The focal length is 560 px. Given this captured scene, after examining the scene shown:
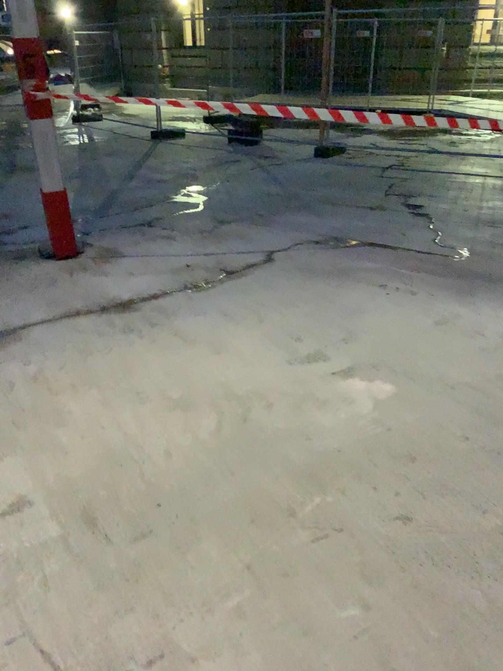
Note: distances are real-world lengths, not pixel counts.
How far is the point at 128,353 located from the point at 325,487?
1.40m

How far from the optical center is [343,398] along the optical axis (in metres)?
2.61

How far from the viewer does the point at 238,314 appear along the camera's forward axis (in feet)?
11.4

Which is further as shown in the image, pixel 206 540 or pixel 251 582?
pixel 206 540

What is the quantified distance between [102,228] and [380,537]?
3883mm

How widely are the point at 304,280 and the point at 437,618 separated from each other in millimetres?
2691

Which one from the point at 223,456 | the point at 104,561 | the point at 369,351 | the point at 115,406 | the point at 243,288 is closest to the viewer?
the point at 104,561

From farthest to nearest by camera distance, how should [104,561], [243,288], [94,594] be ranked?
1. [243,288]
2. [104,561]
3. [94,594]

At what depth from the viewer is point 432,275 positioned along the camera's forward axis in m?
4.09

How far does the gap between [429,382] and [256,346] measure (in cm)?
93

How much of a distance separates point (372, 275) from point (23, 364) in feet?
8.05

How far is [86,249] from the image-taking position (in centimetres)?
455

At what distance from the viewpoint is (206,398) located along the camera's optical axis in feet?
8.59

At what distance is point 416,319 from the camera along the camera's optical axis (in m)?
3.37

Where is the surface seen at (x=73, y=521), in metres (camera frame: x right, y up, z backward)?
(-0.61, -0.66, -1.90)

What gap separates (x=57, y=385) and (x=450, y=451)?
5.94 feet

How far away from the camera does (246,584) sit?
168 cm

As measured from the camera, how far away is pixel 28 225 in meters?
4.82

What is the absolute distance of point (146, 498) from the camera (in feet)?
6.57

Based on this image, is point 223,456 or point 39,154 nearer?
point 223,456

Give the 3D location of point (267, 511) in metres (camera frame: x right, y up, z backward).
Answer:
(0.06, -0.64, -1.95)

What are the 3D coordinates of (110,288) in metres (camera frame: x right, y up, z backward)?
(-0.96, 0.27, -3.81)

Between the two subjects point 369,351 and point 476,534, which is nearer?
point 476,534
